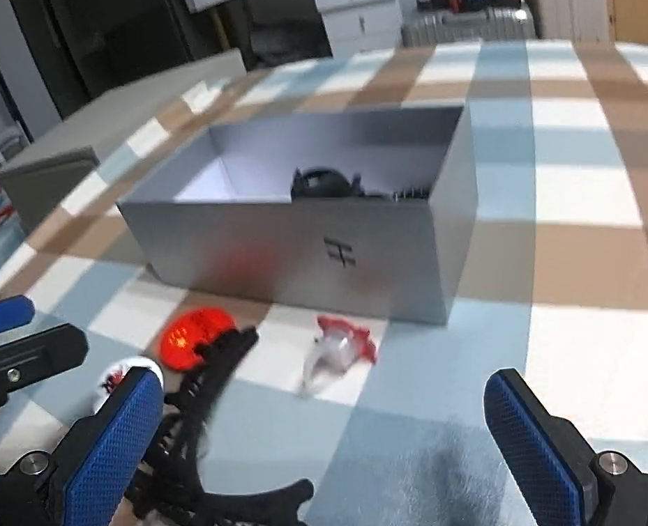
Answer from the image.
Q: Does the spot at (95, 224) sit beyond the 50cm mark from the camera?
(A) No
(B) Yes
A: (A) No
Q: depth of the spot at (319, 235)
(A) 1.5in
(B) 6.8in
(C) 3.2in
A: (B) 6.8in
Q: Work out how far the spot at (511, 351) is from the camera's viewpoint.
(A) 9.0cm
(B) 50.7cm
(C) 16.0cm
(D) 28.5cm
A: (C) 16.0cm
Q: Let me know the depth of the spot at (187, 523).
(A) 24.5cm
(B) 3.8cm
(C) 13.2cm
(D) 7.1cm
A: (C) 13.2cm
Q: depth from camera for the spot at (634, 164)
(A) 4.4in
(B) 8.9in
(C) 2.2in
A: (B) 8.9in
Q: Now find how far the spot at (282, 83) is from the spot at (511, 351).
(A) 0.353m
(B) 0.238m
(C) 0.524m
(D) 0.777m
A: (C) 0.524m
